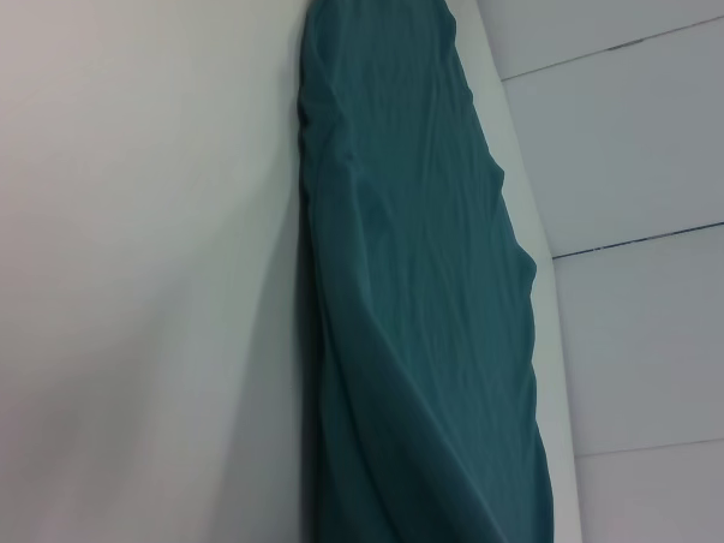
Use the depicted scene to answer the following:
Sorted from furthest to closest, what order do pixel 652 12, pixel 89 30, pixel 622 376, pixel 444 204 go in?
pixel 622 376, pixel 652 12, pixel 444 204, pixel 89 30

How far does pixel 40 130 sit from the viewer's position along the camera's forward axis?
0.179 metres

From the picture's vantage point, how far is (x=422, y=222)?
1.586 feet

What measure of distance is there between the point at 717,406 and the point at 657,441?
0.096 meters

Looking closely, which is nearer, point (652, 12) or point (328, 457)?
point (328, 457)

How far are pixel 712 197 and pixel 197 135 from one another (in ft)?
3.689

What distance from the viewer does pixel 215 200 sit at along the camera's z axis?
0.248 meters

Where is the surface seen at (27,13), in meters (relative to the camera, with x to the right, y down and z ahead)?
(-0.082, -0.063, 0.181)

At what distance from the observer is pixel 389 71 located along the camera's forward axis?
0.475 metres

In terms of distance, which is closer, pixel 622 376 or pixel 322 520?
pixel 322 520

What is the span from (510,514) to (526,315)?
29.4 centimetres

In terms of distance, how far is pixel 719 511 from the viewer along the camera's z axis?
0.948 m

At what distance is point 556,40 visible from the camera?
3.319 ft

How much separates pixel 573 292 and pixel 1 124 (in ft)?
3.848

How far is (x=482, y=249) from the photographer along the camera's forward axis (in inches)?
26.05

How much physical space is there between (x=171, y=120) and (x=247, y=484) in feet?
0.390

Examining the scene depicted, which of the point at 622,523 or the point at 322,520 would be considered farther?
the point at 622,523

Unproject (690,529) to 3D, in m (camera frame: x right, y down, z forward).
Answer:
(0.420, 0.330, 0.947)

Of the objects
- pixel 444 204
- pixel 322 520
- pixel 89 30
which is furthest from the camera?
pixel 444 204

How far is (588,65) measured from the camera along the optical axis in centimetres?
103.5

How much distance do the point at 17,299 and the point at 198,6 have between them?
0.140 metres

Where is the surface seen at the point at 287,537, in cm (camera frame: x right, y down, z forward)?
(-2.6, 9.2, 25.4)

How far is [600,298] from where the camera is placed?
1226 millimetres
